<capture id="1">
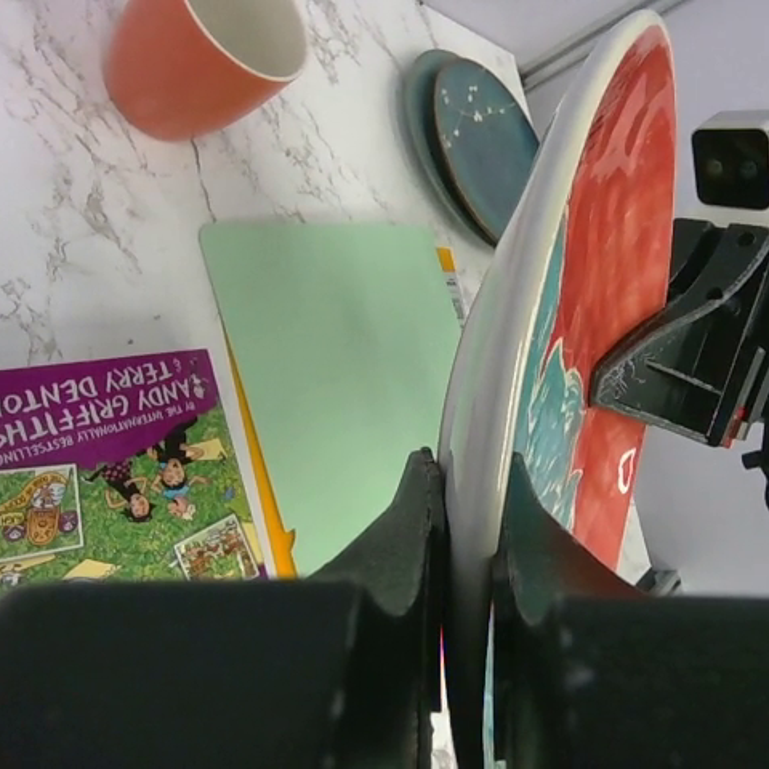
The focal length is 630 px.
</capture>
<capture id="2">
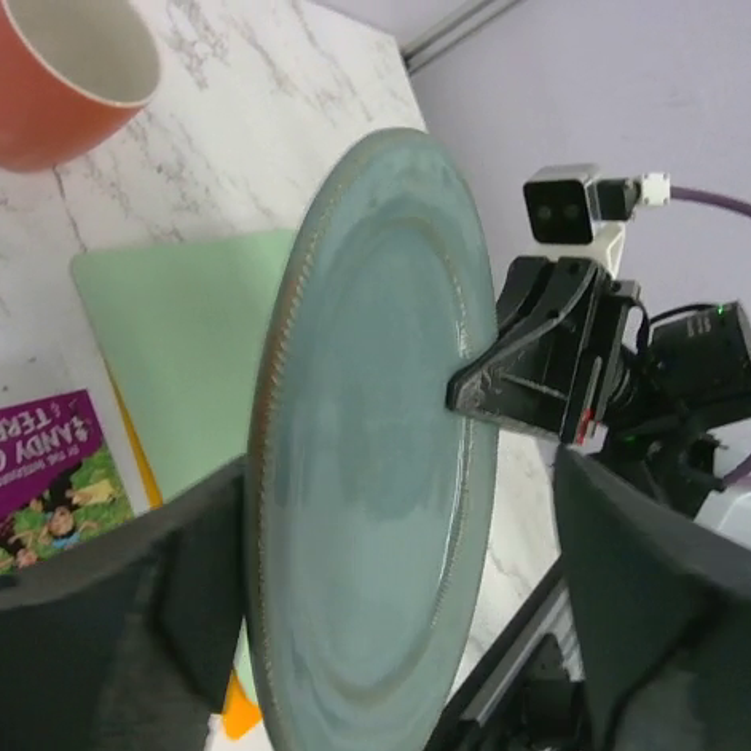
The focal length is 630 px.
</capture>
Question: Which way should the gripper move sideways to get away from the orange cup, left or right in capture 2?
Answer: right

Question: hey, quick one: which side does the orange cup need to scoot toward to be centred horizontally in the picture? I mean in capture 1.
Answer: right

